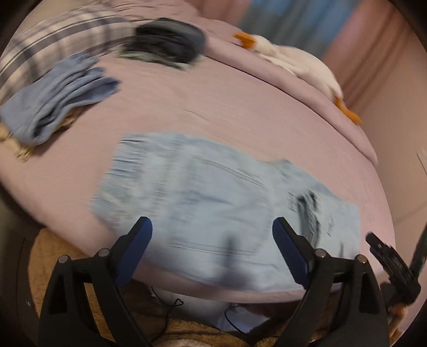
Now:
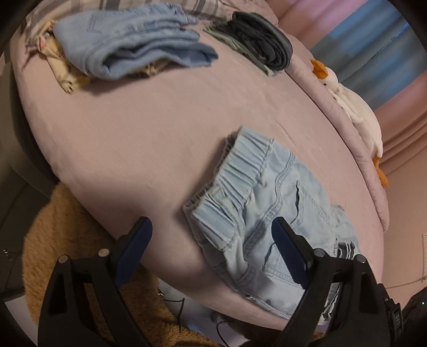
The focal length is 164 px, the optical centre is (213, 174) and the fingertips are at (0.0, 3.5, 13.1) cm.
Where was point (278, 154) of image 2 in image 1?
[161, 142]
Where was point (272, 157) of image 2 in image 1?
[153, 147]
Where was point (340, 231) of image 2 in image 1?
[292, 184]
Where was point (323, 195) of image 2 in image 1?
[242, 157]
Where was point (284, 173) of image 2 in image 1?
[175, 155]
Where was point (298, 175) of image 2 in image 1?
[196, 150]
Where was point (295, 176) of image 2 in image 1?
[190, 153]
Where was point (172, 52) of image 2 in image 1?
[79, 99]
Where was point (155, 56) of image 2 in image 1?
[65, 111]
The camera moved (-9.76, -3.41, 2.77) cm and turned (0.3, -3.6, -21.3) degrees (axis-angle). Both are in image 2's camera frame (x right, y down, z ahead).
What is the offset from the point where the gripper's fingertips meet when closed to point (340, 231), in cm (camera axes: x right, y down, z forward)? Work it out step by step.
Match in image 1: (292, 184)
Lens distortion: too large to triangulate
Depth by eye: about 22.1 cm
Right of the camera: about 23.6 cm
Down from the camera: about 10.4 cm
From the fingertips = (right, down, depth) - fingertips = (23.6, 10.4, 22.1) - (0.0, 3.5, 13.1) = (23.6, 6.9, 9.0) cm
Would closing now pinch that exact spot? no
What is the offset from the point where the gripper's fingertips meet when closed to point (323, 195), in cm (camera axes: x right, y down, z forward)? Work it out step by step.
Match in image 1: (242, 157)
Lens distortion: too large to triangulate
Depth by eye: about 18.2 cm
Right of the camera: about 14.8 cm
Down from the camera: about 2.8 cm
From the fingertips = (right, down, depth) - fingertips = (14.8, 2.8, 18.2) - (0.0, 3.5, 13.1) = (14.8, -0.7, 5.1) cm
Would closing now pinch that exact spot? no
